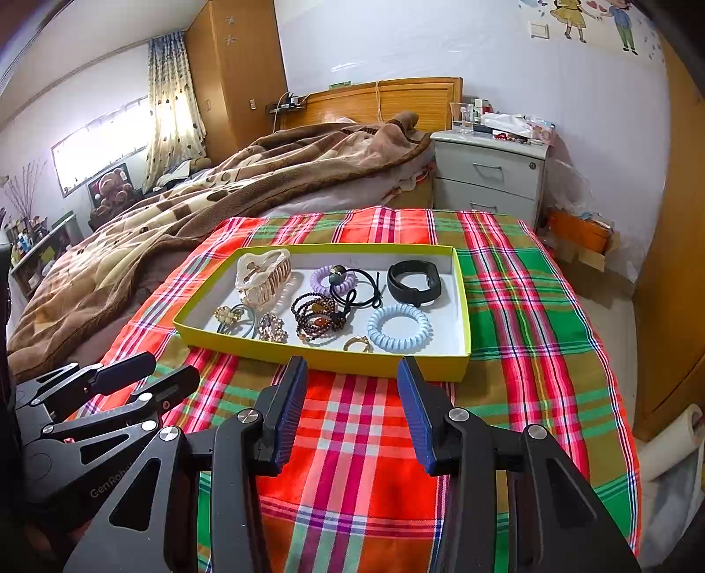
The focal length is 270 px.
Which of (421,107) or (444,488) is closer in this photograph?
(444,488)

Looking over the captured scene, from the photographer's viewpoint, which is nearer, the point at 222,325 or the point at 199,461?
the point at 199,461

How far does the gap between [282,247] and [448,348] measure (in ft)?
0.755

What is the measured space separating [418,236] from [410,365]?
11.12 inches

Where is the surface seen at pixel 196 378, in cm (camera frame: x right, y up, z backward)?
(-9.8, -5.2, -14.7)

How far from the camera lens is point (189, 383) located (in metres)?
0.140

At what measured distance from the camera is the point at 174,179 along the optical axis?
1.851 metres

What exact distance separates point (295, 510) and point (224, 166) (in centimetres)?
146.0

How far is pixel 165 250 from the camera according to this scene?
1.590 feet

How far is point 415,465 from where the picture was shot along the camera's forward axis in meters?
0.149

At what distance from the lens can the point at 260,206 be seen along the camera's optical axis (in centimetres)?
60.1

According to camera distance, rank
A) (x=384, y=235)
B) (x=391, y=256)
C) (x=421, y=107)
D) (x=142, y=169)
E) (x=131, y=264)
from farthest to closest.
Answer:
1. (x=142, y=169)
2. (x=421, y=107)
3. (x=131, y=264)
4. (x=384, y=235)
5. (x=391, y=256)

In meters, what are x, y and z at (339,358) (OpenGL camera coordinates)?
(-0.008, -0.046, -0.196)

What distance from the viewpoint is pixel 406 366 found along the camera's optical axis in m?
0.109

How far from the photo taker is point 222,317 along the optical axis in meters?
0.275

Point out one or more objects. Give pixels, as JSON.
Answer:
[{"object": "black strap", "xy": [414, 282]}, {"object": "ribbed blue coil band", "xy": [400, 329]}]

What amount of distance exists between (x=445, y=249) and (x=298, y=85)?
7.096 ft

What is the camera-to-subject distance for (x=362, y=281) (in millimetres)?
302
